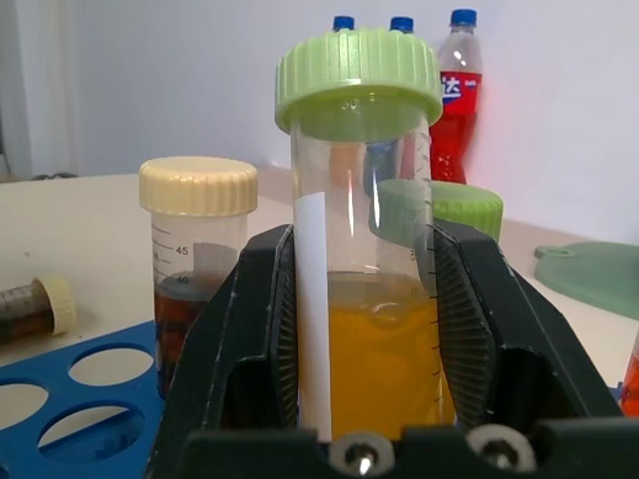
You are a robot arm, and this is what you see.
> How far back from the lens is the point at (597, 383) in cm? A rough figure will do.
I'd estimate 6 centimetres.
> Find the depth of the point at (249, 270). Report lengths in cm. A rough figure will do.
Looks like 8 centimetres.
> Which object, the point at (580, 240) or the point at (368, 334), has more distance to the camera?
The point at (580, 240) is the farther one.
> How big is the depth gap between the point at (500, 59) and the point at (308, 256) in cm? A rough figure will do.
Around 52 centimetres, I think.
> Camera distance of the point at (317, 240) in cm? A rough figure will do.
The depth is 9 centimetres.
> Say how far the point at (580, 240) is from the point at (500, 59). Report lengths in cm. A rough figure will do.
I get 24 centimetres.
